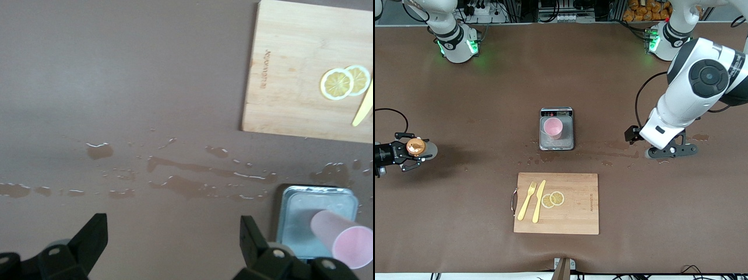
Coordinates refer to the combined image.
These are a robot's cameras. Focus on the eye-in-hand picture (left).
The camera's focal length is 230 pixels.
lateral offset of the scale near (303, 205) from the gripper fingers, in cm? Digits only. Use signs: + is right. 24
How far to go forward till I'm level with the scale near (303, 205), in cm? Digits only. 27
